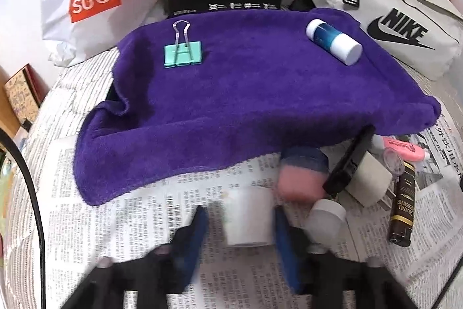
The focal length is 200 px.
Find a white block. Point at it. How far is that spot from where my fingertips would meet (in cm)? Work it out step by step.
Where the fingertips would meet: at (238, 212), depth ≈ 13.1 cm
White block: at (249, 216), depth ≈ 10.4 cm
Forward = object depth - fingertip depth = 10.4 - 13.1 = -2.7 cm
Right of the fingertips ≈ 0.6 cm
Down from the fingertips ≈ -0.4 cm
Total distance = √(forward² + right² + down²) = √((-2.7)² + 0.6² + (-0.4)²) = 2.8 cm
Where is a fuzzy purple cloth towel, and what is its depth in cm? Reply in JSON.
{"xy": [259, 95], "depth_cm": 17.9}
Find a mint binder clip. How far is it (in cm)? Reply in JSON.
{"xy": [183, 54], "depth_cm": 19.9}
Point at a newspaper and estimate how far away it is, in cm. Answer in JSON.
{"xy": [190, 299], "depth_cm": 9.9}
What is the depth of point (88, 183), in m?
0.120
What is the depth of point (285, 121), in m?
0.126
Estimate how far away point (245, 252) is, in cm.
11.7
